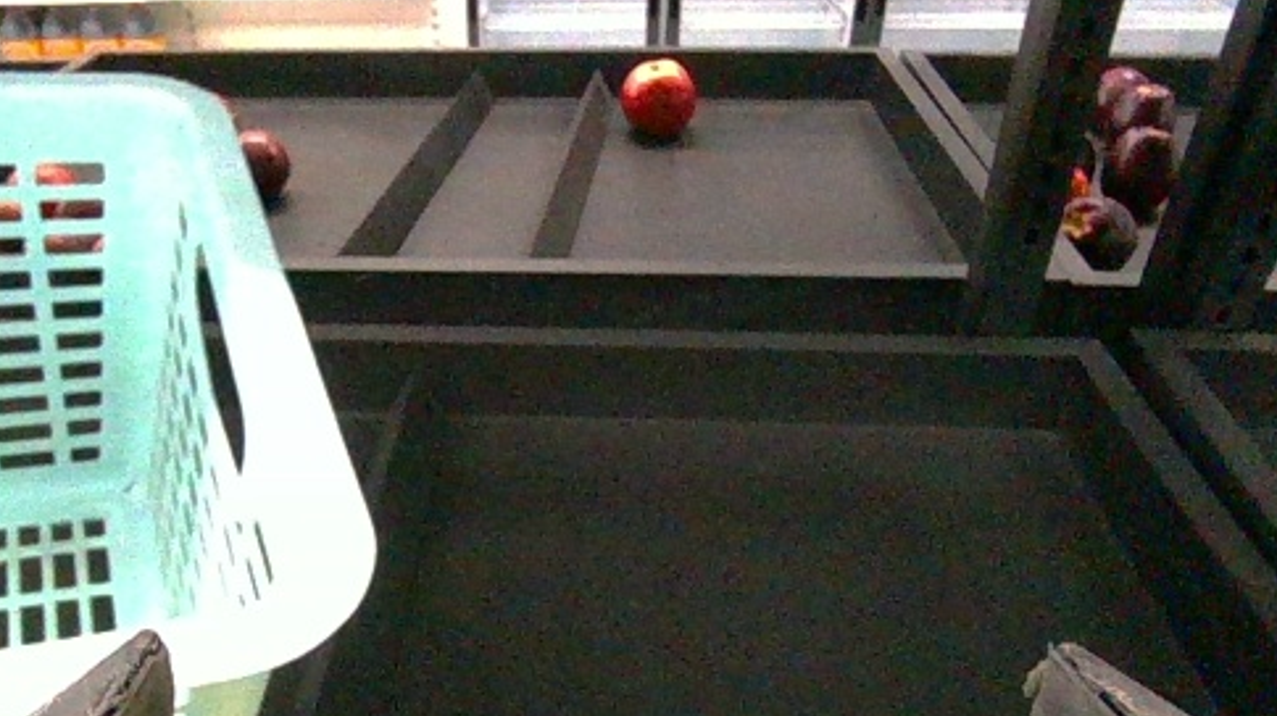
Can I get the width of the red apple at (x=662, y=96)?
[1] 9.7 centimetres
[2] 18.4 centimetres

[1] 9.7 centimetres

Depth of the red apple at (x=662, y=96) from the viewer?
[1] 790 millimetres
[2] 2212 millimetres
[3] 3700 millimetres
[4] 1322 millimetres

[4] 1322 millimetres

